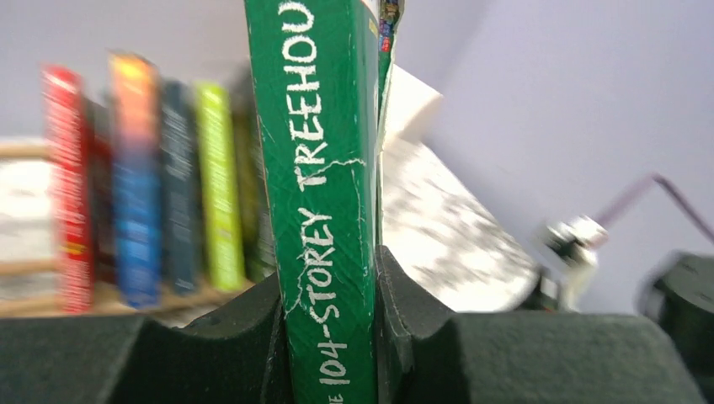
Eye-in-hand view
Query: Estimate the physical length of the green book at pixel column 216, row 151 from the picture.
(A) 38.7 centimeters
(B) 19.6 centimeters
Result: (B) 19.6 centimeters
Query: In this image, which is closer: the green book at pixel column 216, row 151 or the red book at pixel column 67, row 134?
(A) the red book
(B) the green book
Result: (A) the red book
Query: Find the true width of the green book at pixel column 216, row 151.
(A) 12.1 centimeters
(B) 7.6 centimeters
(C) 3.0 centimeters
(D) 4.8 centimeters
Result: (C) 3.0 centimeters
